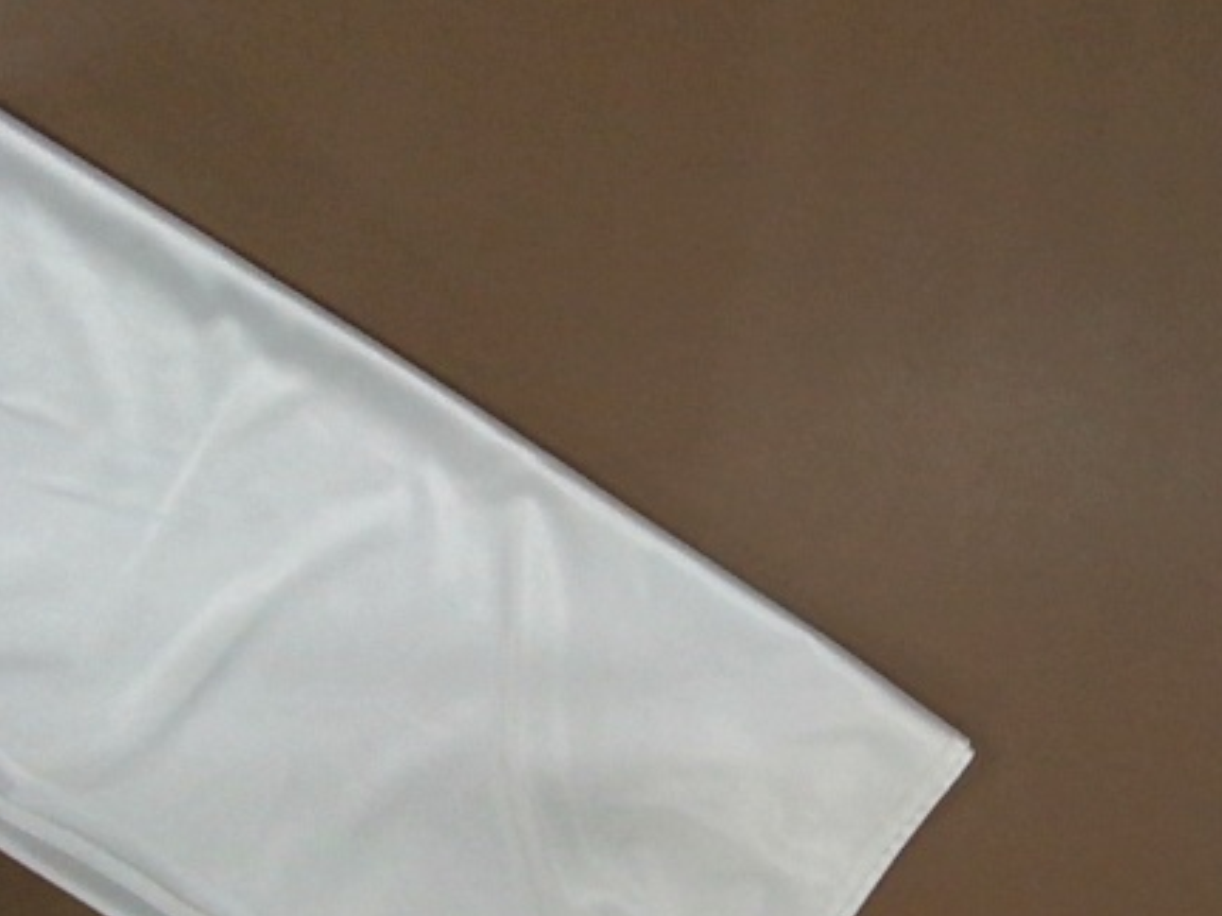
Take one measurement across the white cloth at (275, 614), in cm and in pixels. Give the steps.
Physical size ≈ 35.4 cm
Edge pixels: (93, 903), (425, 378)
Apparent size = √((425 - 93)² + (903 - 378)²) = 621 px
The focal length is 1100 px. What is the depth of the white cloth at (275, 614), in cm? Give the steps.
Depth = focal length × physical size / apparent size = 1100 × 35.4 / 621 = 62.7 cm
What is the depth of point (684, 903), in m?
0.615
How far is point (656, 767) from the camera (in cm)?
61.1
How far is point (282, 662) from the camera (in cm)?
61.3
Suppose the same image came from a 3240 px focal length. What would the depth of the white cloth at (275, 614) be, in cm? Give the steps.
Depth = focal length × physical size / apparent size = 3240 × 35.4 / 621 = 184.7 cm
